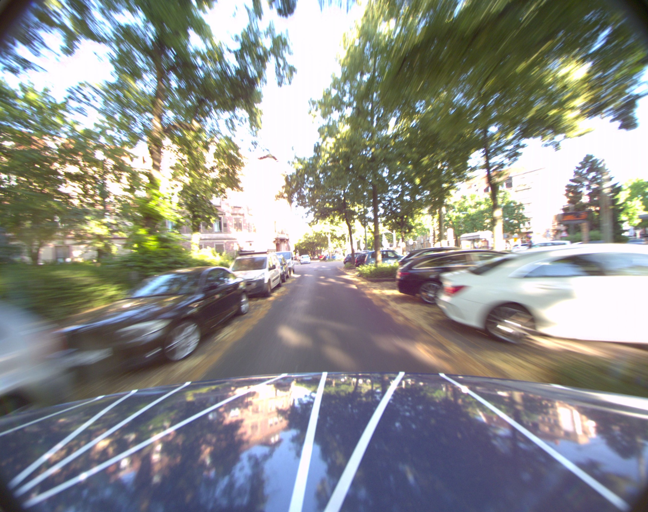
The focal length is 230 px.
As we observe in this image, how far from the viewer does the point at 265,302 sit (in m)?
8.34

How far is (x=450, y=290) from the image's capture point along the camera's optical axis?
4.02 meters

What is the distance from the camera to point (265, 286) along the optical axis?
848cm

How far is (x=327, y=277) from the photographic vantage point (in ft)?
50.2

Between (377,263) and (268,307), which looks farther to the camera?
(377,263)

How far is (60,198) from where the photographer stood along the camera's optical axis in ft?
49.0

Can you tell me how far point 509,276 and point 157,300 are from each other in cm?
593

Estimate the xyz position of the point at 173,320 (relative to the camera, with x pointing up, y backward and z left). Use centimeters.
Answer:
(-96, -354, 236)

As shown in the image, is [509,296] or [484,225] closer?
[509,296]

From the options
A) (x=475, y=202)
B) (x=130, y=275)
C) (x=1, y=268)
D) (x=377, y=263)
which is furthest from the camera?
(x=475, y=202)

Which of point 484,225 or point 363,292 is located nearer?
point 363,292

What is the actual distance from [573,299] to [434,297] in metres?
3.30

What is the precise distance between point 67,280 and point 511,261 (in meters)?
9.49

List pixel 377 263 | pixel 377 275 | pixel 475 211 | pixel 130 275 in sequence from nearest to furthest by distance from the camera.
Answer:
1. pixel 130 275
2. pixel 377 275
3. pixel 377 263
4. pixel 475 211

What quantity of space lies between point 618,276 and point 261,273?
860cm

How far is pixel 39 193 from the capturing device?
1408 centimetres

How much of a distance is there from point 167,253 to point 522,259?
10.3m

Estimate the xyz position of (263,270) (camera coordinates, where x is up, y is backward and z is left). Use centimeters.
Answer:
(-49, -911, 249)

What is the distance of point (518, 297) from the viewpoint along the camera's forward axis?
3.35m

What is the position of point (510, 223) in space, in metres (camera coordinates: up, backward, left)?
(7.81, -51.35, -41.73)

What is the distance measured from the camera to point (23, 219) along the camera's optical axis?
41.3ft

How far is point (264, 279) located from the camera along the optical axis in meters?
8.52

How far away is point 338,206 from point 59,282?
66.5 ft
